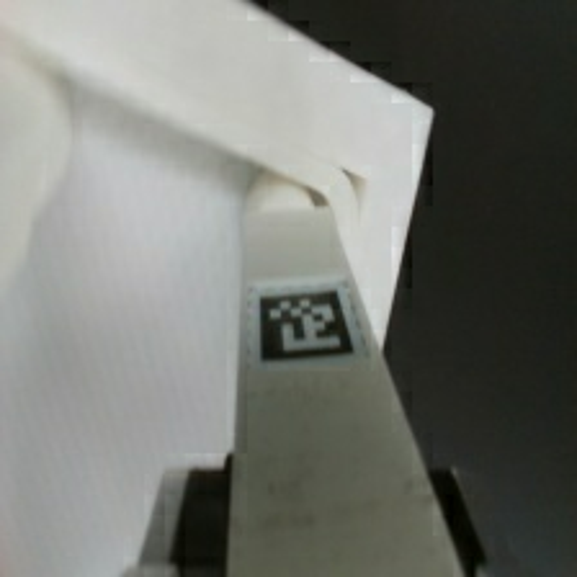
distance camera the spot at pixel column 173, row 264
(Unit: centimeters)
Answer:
17.9 cm
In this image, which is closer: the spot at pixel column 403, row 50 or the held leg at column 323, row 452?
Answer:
The held leg at column 323, row 452
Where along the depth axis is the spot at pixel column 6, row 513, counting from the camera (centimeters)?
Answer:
19.2 cm
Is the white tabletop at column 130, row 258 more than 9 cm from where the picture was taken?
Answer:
Yes
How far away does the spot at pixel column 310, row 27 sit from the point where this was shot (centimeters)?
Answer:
16.7 cm
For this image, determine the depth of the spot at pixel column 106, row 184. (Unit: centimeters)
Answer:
16.8 cm
